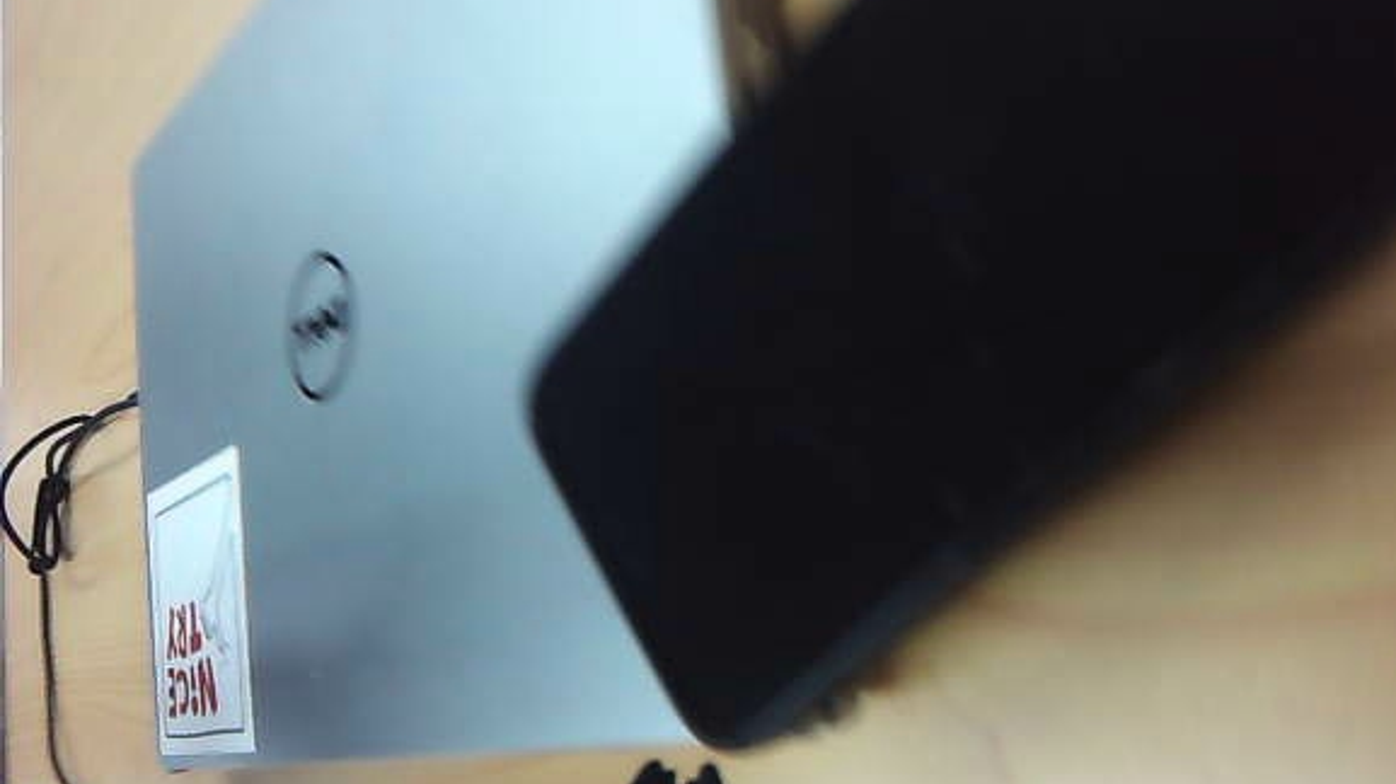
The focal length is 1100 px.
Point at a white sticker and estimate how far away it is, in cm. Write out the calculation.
Pixel: (197, 509)
Edge pixels: (191, 467), (207, 752)
Apparent span = √((207 - 191)² + (752 - 467)²) = 285 px
Real span ≈ 9.1 cm
Distance = focal length · real span / apparent span = 1100 · 9.1 / 285 = 35.1 cm
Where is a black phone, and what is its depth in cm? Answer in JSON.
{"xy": [1174, 54], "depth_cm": 13.7}
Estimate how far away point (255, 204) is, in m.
0.334
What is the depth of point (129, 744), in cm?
47.9
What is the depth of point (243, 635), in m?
0.328
